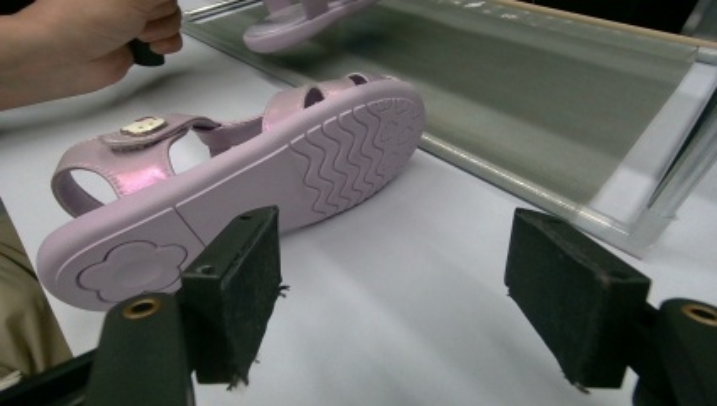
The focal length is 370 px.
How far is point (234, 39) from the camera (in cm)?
37.5
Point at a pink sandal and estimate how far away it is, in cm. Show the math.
Location: (305, 159)
Endpoints: (39, 251), (422, 102)
Size in pixels = √((422 − 39)² + (251 − 102)²) = 411 px
Actual size ≈ 16.7 cm
Distance from the camera = focal length × actual size ÷ size in pixels = 370 × 16.7 ÷ 411 = 15.0 cm
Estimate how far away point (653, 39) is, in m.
0.334
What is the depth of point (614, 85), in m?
0.282
